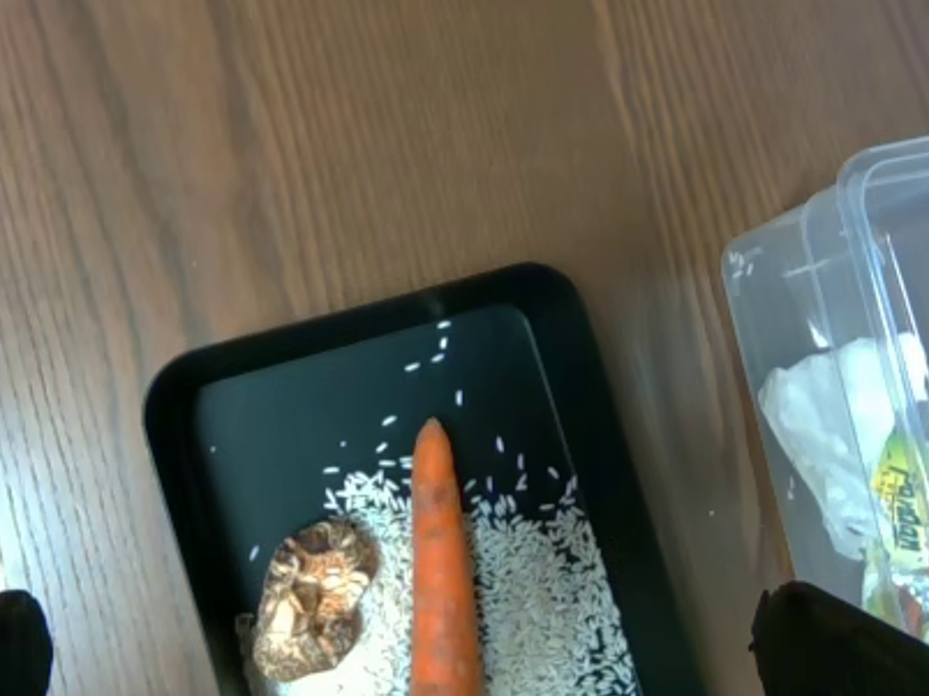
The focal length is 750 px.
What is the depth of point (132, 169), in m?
0.324
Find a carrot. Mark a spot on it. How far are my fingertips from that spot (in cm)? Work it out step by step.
Where the fingertips would meet: pixel (397, 627), depth ≈ 9.5 cm
Carrot: pixel (442, 637), depth ≈ 30.6 cm
Ahead = object depth − fingertip depth = 30.6 − 9.5 = 21.1 cm
Right of the fingertips ≈ 1.6 cm
Down from the fingertips ≈ 7.9 cm
Total distance = √(ahead² + right² + down²) = √(21.1² + 1.6² + 7.9²) = 22.6 cm
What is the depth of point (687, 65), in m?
0.397
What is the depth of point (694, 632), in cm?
36.0
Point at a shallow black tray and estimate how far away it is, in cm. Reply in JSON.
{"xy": [269, 405], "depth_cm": 32.4}
